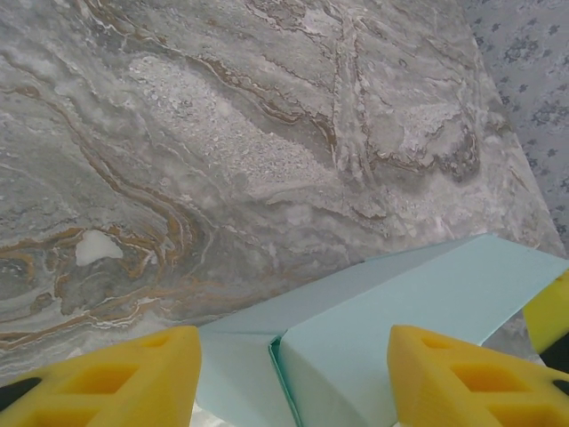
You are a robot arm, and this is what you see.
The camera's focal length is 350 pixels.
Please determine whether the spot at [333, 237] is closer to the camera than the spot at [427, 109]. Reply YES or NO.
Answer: YES
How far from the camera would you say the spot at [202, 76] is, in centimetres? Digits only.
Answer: 24.6
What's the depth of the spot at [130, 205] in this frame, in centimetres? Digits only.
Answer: 19.5
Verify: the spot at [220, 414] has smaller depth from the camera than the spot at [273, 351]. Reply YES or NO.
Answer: NO
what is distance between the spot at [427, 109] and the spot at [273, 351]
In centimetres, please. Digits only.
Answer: 37.4
